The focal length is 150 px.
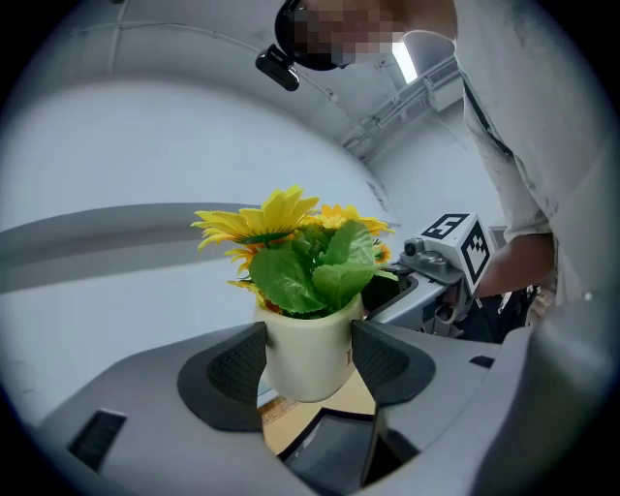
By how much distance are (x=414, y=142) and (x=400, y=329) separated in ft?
11.96

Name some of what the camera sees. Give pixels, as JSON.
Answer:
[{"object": "tray", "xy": [335, 448]}]

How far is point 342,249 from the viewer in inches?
3.81

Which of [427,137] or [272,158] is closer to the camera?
[272,158]

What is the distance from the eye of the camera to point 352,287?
0.304ft

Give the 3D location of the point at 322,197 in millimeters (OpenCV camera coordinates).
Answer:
(76, -352, 952)

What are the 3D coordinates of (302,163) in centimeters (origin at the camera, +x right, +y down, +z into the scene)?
(-6.0, -64.7, 100.5)

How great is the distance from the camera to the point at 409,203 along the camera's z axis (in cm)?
240.8

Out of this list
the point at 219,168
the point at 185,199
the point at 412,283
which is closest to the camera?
the point at 412,283

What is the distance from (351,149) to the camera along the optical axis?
249.8 cm

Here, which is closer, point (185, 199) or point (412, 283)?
point (412, 283)

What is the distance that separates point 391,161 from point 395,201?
88.2cm

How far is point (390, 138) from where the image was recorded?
2.42 meters

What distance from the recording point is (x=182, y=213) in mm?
417

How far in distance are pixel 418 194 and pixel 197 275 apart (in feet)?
10.65

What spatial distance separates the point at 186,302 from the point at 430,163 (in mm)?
3627

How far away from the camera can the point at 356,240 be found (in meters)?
0.10

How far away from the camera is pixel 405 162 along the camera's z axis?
2.37 m
